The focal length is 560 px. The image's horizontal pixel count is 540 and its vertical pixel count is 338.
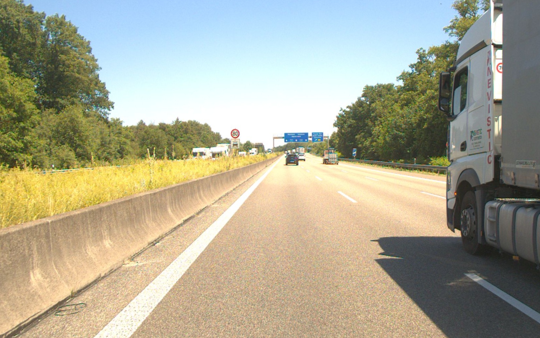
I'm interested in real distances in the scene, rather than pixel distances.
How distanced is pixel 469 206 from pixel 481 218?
45 cm

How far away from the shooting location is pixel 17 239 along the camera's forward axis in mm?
5337

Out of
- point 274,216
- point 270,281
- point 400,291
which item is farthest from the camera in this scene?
point 274,216

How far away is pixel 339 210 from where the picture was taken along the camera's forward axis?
16880mm

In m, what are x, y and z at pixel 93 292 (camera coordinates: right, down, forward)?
(-2.02, 1.35, 6.63)

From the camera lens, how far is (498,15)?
7.87m

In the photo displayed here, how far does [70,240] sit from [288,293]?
2564 millimetres

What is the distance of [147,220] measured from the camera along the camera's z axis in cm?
1025

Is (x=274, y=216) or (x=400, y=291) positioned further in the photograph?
(x=274, y=216)

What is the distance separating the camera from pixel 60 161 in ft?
226

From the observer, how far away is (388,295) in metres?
6.37

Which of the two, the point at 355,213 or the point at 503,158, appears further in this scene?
the point at 355,213

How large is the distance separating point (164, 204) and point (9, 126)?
177 ft

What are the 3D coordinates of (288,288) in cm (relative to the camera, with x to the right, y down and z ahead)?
(22, 133, 667)

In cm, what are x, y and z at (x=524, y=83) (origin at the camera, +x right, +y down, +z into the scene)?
(322, -103, 698)

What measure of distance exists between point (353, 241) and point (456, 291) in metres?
4.03

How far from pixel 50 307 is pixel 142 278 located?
1.75 metres

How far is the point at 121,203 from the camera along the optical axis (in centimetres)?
876

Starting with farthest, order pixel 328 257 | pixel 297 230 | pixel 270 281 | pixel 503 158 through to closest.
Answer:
1. pixel 297 230
2. pixel 328 257
3. pixel 503 158
4. pixel 270 281

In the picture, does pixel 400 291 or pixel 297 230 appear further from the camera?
pixel 297 230

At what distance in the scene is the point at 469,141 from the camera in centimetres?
904

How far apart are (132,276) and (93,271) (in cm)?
60

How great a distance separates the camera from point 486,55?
27.5 ft
